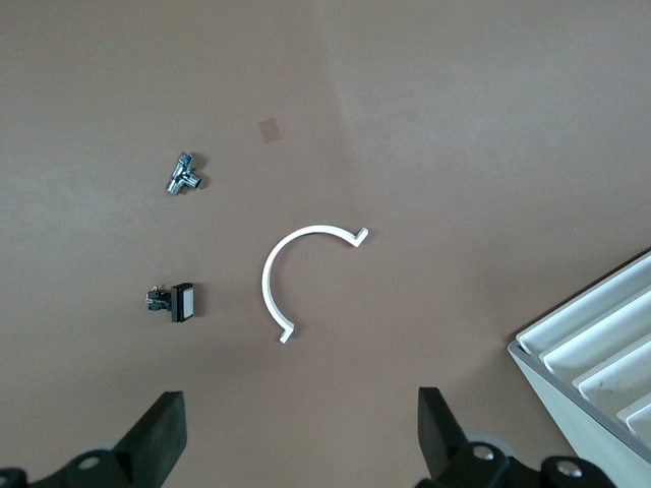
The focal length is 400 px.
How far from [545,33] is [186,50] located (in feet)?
1.588

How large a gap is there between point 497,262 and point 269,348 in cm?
35.3

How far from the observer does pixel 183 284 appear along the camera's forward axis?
555 millimetres

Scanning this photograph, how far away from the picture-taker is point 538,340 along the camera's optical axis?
0.561 m

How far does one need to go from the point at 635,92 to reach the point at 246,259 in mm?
585

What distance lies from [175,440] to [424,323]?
476 millimetres

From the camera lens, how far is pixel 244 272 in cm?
56.2

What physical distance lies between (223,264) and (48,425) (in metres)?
0.363

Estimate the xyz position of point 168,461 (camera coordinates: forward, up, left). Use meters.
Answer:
(0.135, -0.073, 0.055)

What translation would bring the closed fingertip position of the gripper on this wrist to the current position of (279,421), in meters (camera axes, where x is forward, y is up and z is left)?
(0.425, -0.198, 0.064)

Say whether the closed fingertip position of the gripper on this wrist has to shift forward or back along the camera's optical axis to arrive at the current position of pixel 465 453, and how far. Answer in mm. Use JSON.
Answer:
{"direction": "back", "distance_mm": 59}

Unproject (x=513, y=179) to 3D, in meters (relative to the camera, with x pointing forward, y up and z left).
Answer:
(0.550, 0.097, -0.259)

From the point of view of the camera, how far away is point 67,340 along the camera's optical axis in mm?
571

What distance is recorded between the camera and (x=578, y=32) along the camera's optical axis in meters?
0.527

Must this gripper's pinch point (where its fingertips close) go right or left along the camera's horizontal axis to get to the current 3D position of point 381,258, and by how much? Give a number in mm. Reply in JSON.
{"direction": "right", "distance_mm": 86}

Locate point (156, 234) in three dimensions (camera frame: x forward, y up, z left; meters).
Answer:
(0.554, 0.020, 0.243)

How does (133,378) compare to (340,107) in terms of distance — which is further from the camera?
(133,378)

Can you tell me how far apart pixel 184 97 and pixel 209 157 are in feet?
0.282

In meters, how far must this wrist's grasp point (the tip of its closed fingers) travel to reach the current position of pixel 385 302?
0.416

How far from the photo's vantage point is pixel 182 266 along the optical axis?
56.0 centimetres

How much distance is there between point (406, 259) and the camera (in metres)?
0.562

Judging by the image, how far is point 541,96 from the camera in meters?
0.537

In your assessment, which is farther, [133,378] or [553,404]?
[133,378]

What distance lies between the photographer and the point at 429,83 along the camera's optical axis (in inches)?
21.00

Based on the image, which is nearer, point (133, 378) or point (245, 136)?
point (245, 136)
